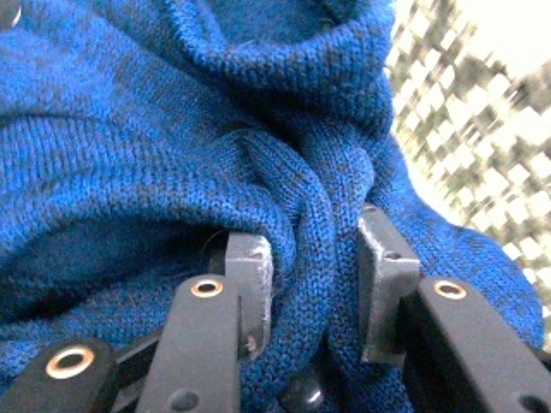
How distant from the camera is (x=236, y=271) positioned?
7.8 cm

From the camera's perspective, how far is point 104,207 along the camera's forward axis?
7.9 cm

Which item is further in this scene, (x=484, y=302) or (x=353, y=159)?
(x=353, y=159)

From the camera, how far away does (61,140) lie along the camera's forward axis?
8.6 centimetres

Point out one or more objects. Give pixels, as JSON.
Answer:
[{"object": "blue knitted sweater", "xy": [123, 171]}]

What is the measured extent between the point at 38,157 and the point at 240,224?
0.049 meters

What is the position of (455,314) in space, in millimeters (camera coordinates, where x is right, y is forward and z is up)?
(32, 66, -19)

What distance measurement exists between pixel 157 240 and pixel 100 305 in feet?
0.068

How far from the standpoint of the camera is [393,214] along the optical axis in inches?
4.26

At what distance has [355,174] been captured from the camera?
0.308 feet

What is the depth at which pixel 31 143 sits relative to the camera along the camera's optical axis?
3.36 inches

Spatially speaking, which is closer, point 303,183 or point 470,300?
point 470,300

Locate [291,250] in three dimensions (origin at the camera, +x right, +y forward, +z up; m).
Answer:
(0.004, 0.088, -0.010)

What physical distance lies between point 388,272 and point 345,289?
0.015 m

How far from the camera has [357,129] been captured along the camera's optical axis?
0.101m

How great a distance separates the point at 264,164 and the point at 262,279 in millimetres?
30

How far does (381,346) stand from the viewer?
3.21 inches
